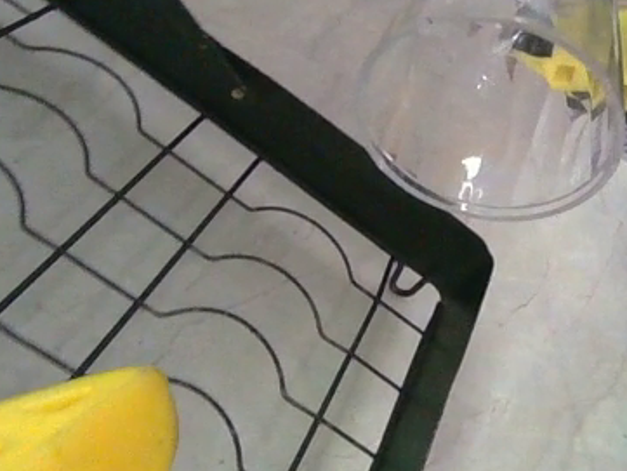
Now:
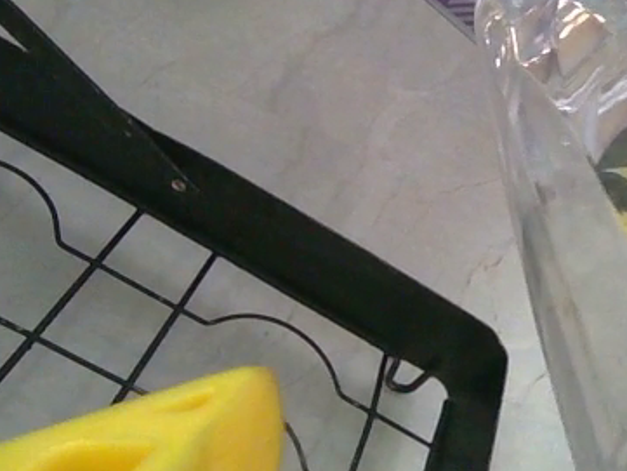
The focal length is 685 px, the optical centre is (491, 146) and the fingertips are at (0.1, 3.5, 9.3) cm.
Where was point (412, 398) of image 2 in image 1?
[409, 301]
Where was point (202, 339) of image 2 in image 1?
[245, 223]
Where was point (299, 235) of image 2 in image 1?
[329, 148]
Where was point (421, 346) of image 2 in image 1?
[421, 252]
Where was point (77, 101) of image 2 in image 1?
[164, 17]
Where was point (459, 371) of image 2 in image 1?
[451, 277]
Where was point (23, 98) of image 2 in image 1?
[123, 11]
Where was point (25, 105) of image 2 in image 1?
[124, 17]
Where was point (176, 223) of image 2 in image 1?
[230, 128]
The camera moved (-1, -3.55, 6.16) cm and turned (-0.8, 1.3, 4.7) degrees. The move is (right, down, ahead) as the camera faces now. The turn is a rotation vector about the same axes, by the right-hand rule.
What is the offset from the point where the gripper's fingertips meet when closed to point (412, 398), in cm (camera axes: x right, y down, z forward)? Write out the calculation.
In image 1: (409, 301)
Lens distortion: small
Without the rotation = (409, 301) rotated by (0.8, -1.3, -4.7) degrees = (406, 298)
Shift in y = 298 - 398 = -100 px
Pixels from centre = 298 - 146 = 152 px
Depth = (focal length * move down - pixels from centre * move ahead) / shift = (685 * (-3.55) - 152 * 6.16) / (-100) = (-2431.75 - 936.32) / (-100) = -3368.07 / (-100) = 33.7 cm
Right of the camera = (x - centre x) * depth / focal length = (412 - 491) * 33.7 / 685 = -3.9 cm
Down from the camera = (y - centre y) * depth / focal length = (398 - 146) * 33.7 / 685 = 12.4 cm
Offset = (right, down, depth) - fingertips = (-3.9, 12.4, 33.7) - (0.1, 3.5, 9.3) = (-4.0, 8.9, 24.4) cm
Would closing now pinch that exact spot? no
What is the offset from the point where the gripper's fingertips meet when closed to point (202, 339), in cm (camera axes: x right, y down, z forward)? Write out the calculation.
In image 1: (245, 223)
Lens distortion: small
Without the rotation = (245, 223) rotated by (0.8, -1.3, -4.7) degrees = (235, 235)
Shift in y = 235 - 339 = -104 px
Pixels from centre = 235 - 146 = 89 px
Depth = (focal length * move down - pixels from centre * move ahead) / shift = (685 * (-3.55) - 89 * 6.16) / (-104) = (-2431.75 - 548.24) / (-104) = -2979.99 / (-104) = 28.7 cm
Right of the camera: about -12.3 cm
Down from the camera: about 8.2 cm
Offset = (right, down, depth) - fingertips = (-12.3, 8.2, 28.7) - (0.1, 3.5, 9.3) = (-12.4, 4.7, 19.4) cm
Would closing now pinch that exact spot? no
